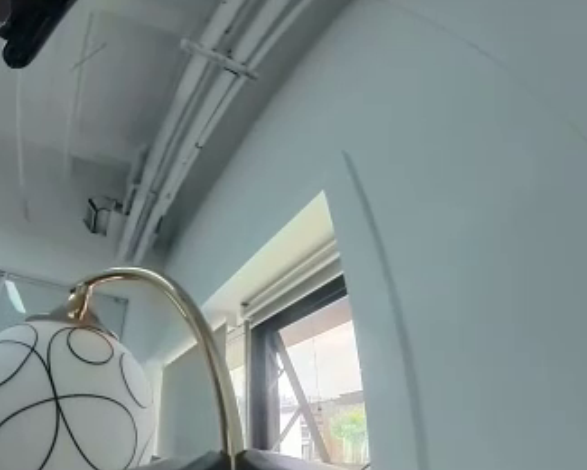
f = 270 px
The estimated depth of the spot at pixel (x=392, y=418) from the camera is 39 cm.
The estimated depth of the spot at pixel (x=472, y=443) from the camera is 30 cm.
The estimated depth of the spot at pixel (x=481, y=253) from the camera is 43 cm.
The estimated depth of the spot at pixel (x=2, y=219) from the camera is 173 cm.
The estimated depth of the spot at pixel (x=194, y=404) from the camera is 128 cm.
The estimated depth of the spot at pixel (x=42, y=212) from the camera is 202 cm.
